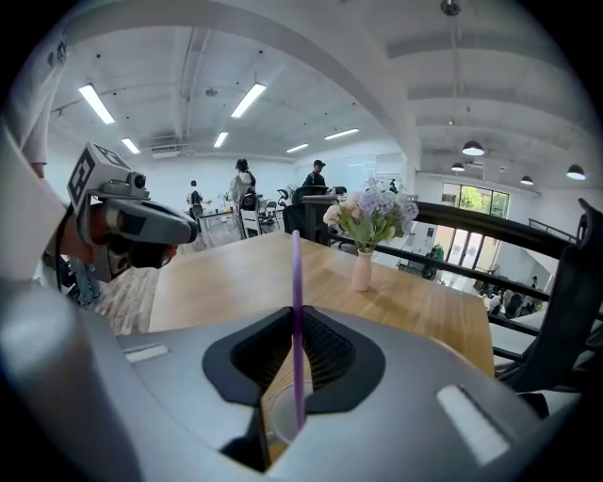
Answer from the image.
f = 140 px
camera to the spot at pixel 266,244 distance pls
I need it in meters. 0.851 meters
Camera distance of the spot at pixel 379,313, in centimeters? 33.1 centimeters
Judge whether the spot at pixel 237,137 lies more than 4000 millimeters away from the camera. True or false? true
